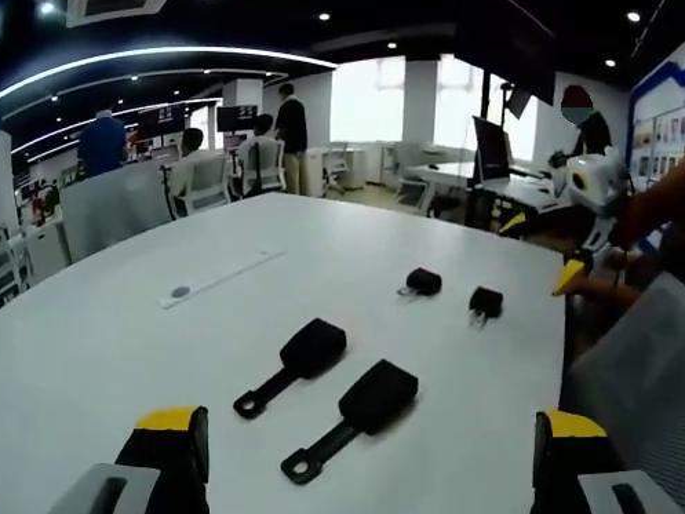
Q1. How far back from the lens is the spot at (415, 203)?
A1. It's about 2.47 metres away.

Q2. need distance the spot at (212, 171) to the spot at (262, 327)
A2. They're about 2.39 metres apart.

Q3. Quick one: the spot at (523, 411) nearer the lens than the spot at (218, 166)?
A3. yes

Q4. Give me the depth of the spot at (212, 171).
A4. Close to 2.35 metres.

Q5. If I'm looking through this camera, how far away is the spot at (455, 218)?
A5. The depth is 2.45 metres.

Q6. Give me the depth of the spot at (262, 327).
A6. 0.39 metres, roughly.

